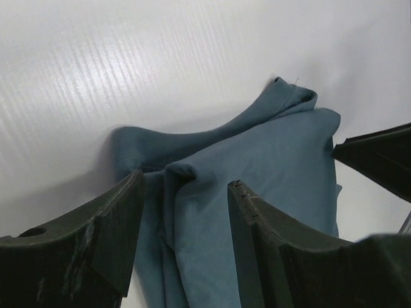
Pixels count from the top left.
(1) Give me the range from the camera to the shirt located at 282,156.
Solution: 9.8in
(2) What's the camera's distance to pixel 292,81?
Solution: 10.8in
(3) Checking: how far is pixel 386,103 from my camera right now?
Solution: 18.4in
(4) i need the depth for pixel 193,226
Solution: 7.3in
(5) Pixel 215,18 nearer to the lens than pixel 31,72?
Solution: no
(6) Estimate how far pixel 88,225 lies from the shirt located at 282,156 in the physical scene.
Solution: 7.7in
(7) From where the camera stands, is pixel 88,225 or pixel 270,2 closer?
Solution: pixel 88,225
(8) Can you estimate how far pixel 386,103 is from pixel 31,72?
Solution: 20.0in
